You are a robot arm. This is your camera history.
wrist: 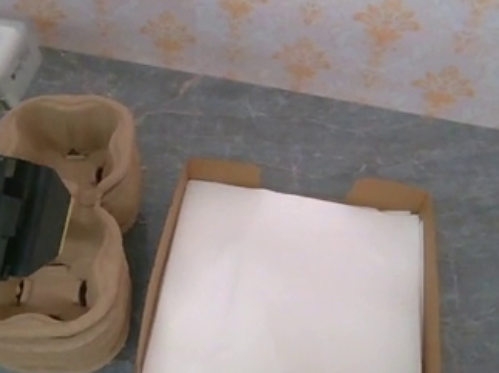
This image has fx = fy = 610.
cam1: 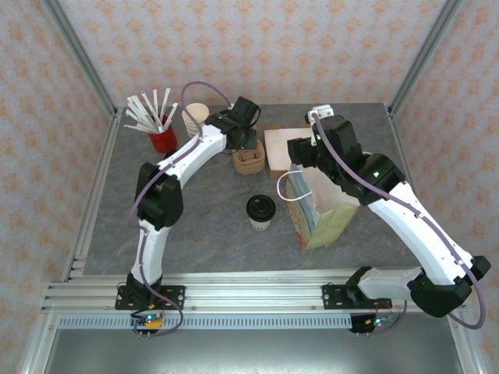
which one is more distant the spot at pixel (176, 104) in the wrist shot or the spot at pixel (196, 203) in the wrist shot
The spot at pixel (176, 104) in the wrist shot
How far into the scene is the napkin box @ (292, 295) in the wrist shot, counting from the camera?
Approximately 18.4 inches
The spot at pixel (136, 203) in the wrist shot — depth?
Approximately 19.2 inches
